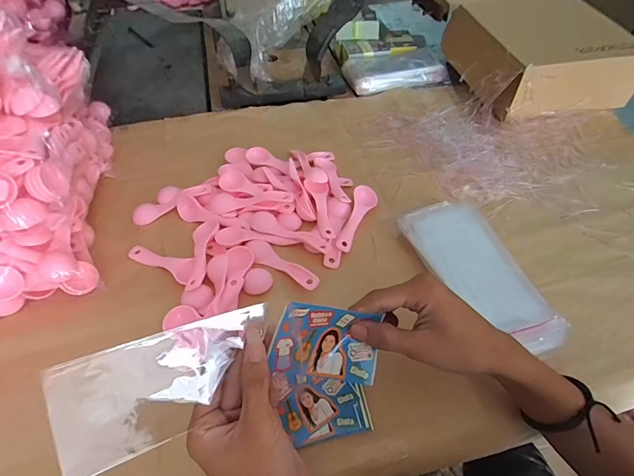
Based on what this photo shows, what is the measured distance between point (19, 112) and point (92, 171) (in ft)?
0.365

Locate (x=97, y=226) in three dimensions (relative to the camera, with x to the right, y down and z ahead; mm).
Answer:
(-295, -15, 510)

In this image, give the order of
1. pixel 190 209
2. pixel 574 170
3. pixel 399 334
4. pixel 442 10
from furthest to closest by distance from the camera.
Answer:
1. pixel 442 10
2. pixel 574 170
3. pixel 190 209
4. pixel 399 334

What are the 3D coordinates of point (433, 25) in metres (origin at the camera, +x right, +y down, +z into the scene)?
(0.292, -0.530, 0.919)

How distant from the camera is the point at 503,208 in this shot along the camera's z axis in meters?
0.519

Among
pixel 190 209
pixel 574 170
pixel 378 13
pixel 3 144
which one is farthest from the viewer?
pixel 378 13

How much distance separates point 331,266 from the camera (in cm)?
46.3

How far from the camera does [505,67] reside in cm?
61.6

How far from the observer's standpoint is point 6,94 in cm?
41.4

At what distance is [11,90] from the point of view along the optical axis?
414 mm

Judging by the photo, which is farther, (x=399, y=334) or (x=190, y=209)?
(x=190, y=209)

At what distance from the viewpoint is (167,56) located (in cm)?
84.7

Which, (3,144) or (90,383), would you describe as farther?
(3,144)

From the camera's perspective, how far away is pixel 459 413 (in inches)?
14.04

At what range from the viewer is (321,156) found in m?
0.586

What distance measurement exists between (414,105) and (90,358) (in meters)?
0.650

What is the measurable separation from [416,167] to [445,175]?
0.046 m

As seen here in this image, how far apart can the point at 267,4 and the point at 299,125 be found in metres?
0.356

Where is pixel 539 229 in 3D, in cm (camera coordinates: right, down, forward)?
(30.5, -1.2, 49.8)

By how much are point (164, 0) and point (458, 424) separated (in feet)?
4.004

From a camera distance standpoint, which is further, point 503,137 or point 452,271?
point 503,137

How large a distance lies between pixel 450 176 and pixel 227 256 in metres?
0.344

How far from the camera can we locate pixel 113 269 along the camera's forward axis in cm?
46.0
